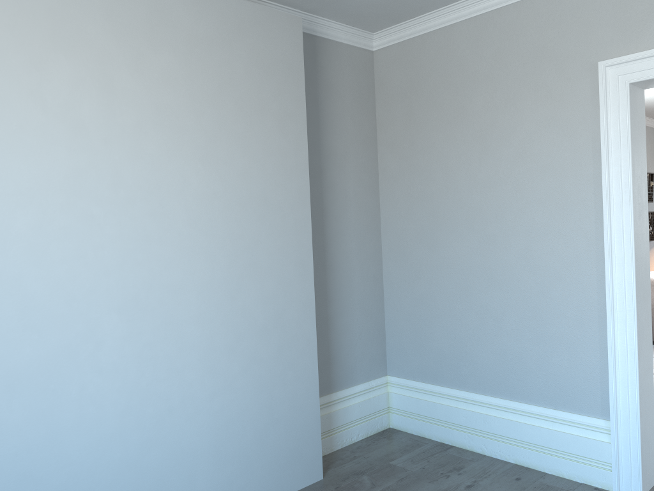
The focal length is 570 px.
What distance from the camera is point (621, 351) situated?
287 centimetres

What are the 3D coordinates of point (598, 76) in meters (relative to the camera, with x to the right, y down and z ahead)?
(1.39, -0.85, 2.91)

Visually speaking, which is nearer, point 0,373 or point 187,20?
point 0,373

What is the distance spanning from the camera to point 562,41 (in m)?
3.03

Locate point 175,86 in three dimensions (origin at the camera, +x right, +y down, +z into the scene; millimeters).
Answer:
(-701, -716, 2616)

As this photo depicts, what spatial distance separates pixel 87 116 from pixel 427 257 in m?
2.26

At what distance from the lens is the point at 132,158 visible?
247cm

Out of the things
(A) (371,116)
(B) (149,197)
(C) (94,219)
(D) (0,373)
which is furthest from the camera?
(A) (371,116)

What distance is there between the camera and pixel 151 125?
253cm

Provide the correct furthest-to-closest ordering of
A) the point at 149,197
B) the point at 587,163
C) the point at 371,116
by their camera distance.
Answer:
the point at 371,116, the point at 587,163, the point at 149,197

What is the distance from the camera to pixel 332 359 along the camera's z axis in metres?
3.67

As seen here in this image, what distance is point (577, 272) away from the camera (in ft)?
9.96

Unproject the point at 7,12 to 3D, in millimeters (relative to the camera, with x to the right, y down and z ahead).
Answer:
(-1204, -865, 2138)

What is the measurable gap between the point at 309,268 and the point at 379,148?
1239 mm

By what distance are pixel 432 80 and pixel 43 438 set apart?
2915 millimetres

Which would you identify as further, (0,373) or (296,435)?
(296,435)

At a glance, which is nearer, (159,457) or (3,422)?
(3,422)

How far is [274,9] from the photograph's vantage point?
3.03 meters

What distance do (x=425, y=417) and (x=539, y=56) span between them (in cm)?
234

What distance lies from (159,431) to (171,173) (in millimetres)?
1163

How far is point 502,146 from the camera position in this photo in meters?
3.32

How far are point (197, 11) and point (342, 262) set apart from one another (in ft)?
5.81

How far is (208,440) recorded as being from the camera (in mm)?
2710
